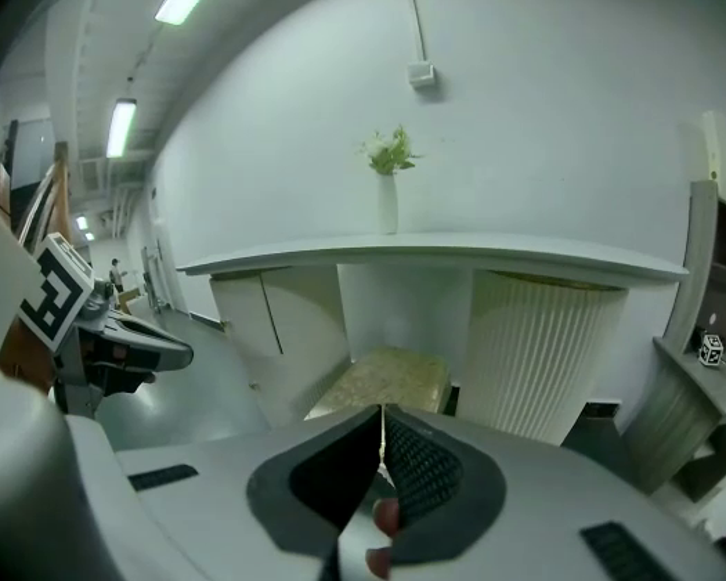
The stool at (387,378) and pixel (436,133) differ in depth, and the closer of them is the stool at (387,378).
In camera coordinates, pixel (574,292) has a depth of eighteen centimetres.
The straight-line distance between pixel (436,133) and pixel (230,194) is one hundred twenty-two centimetres.
